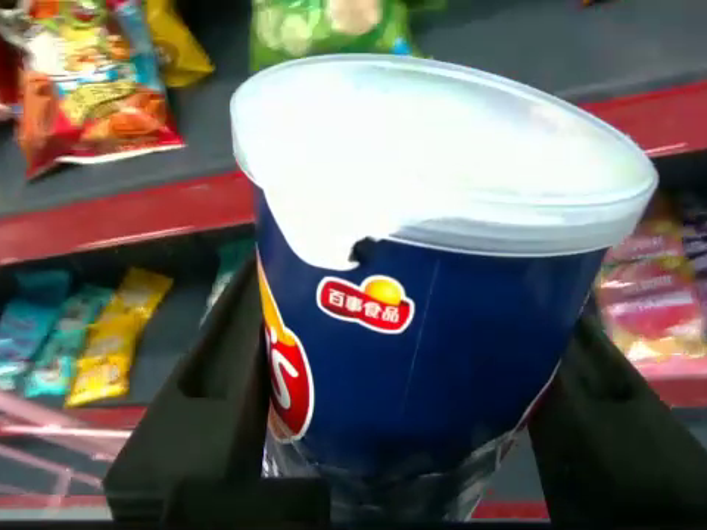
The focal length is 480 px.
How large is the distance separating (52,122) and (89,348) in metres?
0.555

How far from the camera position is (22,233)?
42.3 centimetres

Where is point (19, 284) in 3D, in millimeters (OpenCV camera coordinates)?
(-704, 42, 1015)

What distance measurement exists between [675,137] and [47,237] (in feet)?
1.576

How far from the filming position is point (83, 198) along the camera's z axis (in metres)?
0.397

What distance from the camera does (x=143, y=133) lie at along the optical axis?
39.8 cm

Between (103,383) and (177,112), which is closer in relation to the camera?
(177,112)

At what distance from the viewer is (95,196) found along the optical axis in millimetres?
393

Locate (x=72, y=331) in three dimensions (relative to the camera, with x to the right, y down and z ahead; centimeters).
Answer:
(-50.8, 12.1, 87.1)

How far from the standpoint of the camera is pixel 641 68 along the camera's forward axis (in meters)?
0.290

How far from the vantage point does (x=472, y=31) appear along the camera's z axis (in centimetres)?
38.1

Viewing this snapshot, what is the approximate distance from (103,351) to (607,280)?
796 mm

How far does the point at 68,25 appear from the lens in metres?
0.381

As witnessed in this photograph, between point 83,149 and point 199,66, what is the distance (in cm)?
13.3

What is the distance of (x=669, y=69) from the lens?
0.281 metres

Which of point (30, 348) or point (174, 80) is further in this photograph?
point (30, 348)

